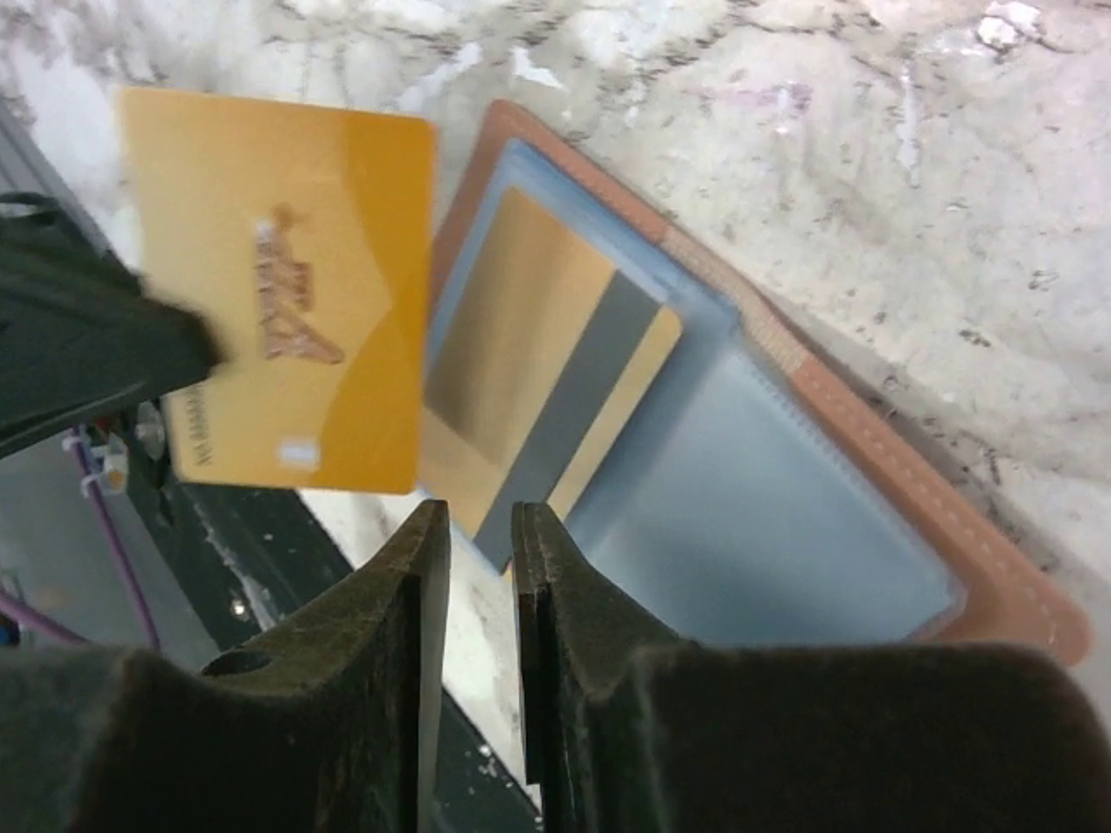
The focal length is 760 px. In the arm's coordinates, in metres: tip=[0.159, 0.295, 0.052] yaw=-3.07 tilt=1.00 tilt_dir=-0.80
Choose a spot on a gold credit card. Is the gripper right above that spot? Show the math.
Gold credit card: pixel (282, 332)
Spot straight below the gripper: (578, 486)
Gap right in the image: about -0.033 m
Gap up in the image: about 0.035 m
Image right, in the arm's axes = (cos(yaw), sin(yaw)) = (cos(-3.07), sin(-3.07)) = (-0.997, -0.072)
Image up, in the arm's axes = (-sin(yaw), cos(yaw)) = (0.072, -0.997)
Move = gap right * image right + gap up * image up = -0.033 * (-0.997, -0.072) + 0.035 * (0.072, -0.997) = (0.035, -0.033) m
Target = tip + move = (0.159, 0.295) + (0.035, -0.033) = (0.194, 0.262) m
Length of the move = sqrt(0.035^2 + (-0.033)^2) = 0.048 m
Lined up (within 0.02 m)? 0.048 >= 0.02, so no
